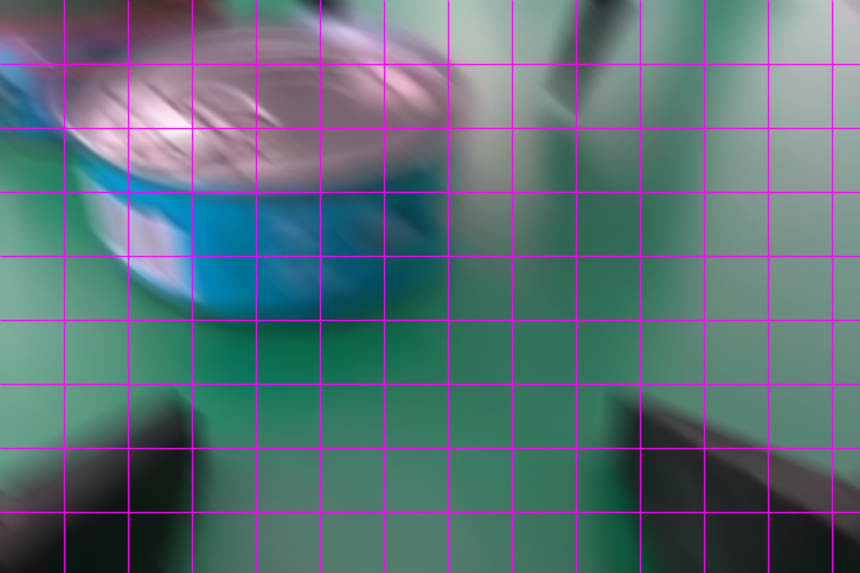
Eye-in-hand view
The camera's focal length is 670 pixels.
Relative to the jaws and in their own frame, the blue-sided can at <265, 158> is 3 cm left, 4 cm up and 3 cm forward.
